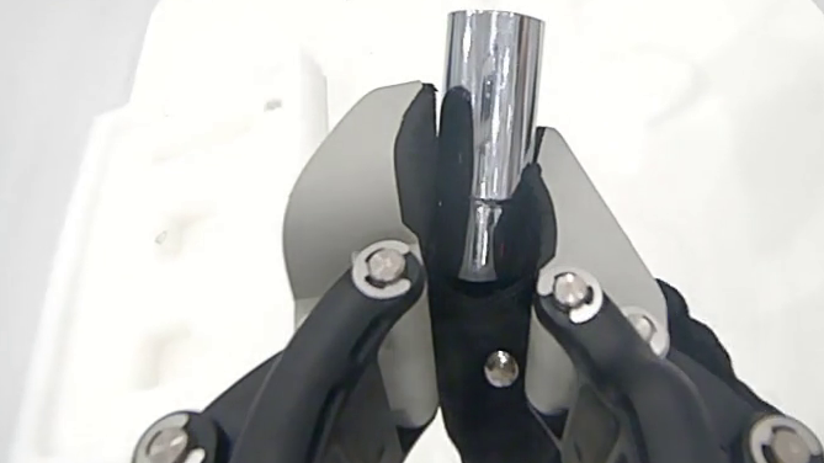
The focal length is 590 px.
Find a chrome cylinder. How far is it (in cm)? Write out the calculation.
Position in the image: (495, 51)
Opposite edges: (477, 281), (497, 11)
Size in the image = √((497 - 477)² + (281 - 11)²) = 271 px
True size ≈ 5.1 cm
Depth = focal length · true size / size in the image = 590 · 5.1 / 271 = 11.1 cm
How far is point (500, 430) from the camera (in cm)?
10.7
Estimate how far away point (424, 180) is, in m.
0.109
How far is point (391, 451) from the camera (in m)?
0.090
